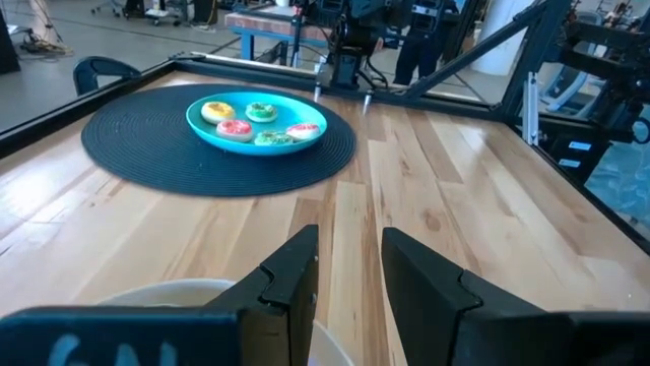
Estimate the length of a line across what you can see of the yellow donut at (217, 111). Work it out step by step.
Real size: about 4.7 cm
Opposite edges: (201, 112), (234, 112)
Apparent size = 234 - 201 = 33 px
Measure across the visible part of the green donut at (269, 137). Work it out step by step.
Real size: about 4.8 cm
Opposite edges: (255, 138), (291, 138)
Apparent size = 291 - 255 = 36 px
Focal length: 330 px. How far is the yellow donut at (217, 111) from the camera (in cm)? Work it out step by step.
Depth = focal length * real size / apparent size = 330 * 4.7 / 33 = 47.0 cm
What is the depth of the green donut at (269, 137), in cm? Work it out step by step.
Depth = focal length * real size / apparent size = 330 * 4.8 / 36 = 44.0 cm
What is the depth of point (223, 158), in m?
0.42
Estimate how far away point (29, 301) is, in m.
0.23
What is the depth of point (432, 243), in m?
0.34
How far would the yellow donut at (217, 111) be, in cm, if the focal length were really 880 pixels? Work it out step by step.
Depth = focal length * real size / apparent size = 880 * 4.7 / 33 = 125.3 cm
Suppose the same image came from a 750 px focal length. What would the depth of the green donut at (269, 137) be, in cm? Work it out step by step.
Depth = focal length * real size / apparent size = 750 * 4.8 / 36 = 100.0 cm
